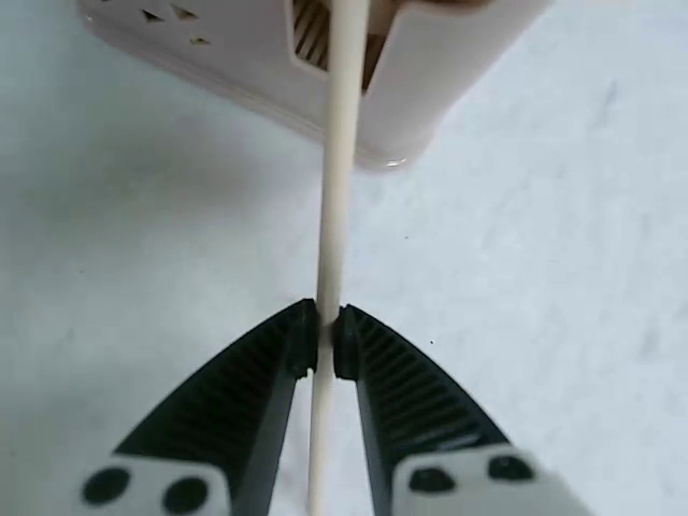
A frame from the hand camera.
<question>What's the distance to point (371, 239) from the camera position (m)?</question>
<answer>0.197</answer>
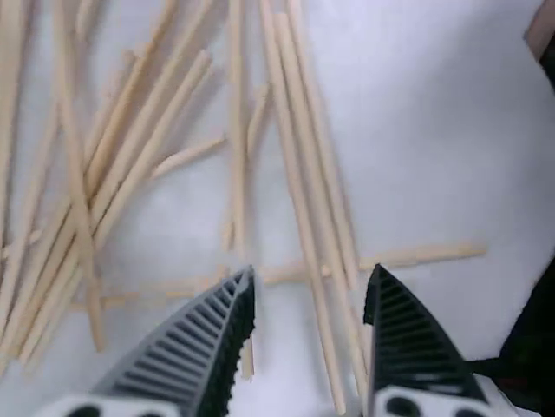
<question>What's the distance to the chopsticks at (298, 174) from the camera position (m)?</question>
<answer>0.167</answer>
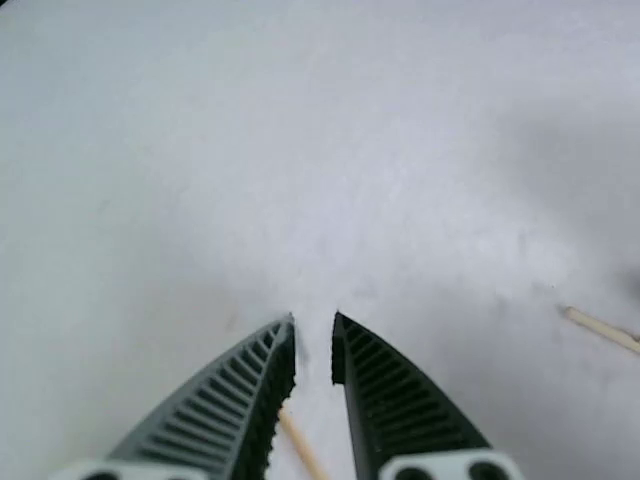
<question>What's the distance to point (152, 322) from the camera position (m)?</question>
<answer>0.230</answer>
